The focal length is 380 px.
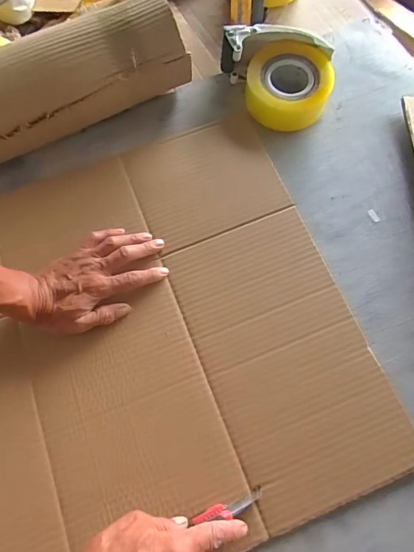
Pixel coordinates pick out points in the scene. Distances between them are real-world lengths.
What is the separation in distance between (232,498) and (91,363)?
220mm

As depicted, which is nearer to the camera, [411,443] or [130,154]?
[411,443]

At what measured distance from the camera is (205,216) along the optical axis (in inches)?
20.22

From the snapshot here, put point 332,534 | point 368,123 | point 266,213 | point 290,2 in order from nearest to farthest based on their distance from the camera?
1. point 332,534
2. point 266,213
3. point 368,123
4. point 290,2

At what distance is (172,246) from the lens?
0.506m

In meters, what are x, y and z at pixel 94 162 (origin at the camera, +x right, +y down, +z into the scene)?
(-0.165, -0.167, 0.555)

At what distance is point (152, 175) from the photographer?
0.536 metres

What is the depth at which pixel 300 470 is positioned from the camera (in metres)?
0.414

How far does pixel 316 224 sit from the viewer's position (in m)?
0.517

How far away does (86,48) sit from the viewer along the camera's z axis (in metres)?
0.476

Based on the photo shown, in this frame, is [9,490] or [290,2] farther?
[290,2]

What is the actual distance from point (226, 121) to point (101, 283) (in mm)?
301

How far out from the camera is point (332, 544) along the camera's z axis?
395 mm

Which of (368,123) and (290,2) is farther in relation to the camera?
(290,2)

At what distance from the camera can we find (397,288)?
0.485 m

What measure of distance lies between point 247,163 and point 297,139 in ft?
0.288

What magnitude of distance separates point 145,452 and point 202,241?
10.43 inches

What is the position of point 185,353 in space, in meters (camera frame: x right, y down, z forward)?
(-0.026, 0.095, 0.460)

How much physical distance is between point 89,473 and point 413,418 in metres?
0.368

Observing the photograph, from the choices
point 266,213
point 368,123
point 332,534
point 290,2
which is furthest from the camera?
point 290,2

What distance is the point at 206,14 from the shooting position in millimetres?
641

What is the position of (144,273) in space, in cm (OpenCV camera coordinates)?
(-7.8, -0.3, 47.1)

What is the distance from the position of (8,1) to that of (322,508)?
924 mm
